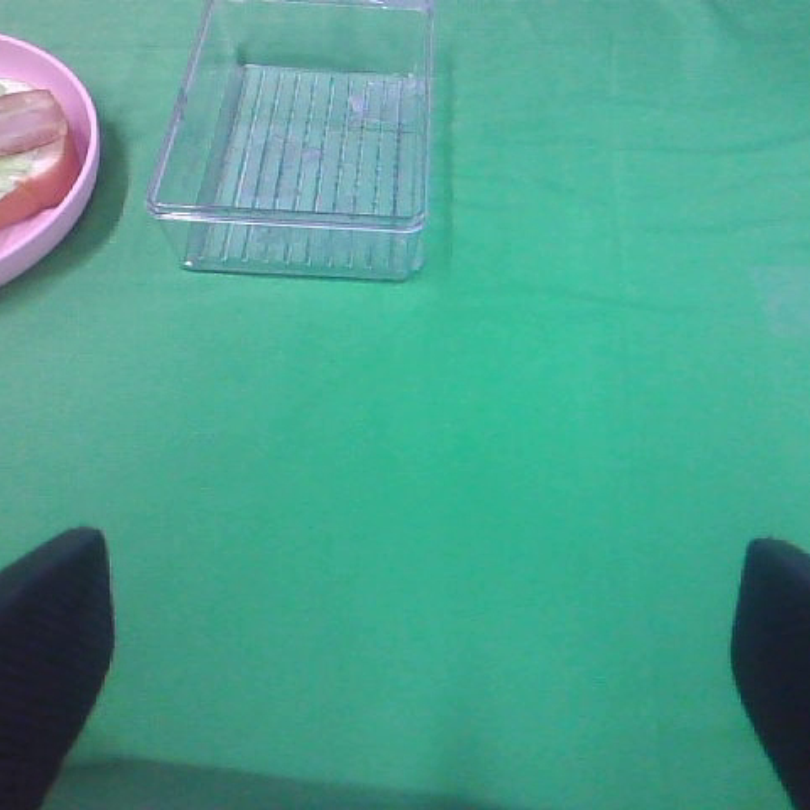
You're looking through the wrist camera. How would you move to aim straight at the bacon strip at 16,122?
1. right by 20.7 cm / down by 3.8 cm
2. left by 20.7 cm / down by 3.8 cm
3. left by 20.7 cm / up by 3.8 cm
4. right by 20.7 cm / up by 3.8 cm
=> 3.
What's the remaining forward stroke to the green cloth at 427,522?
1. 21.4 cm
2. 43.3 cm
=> 1.
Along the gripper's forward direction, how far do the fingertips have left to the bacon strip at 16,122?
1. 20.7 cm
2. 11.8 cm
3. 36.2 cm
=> 3.
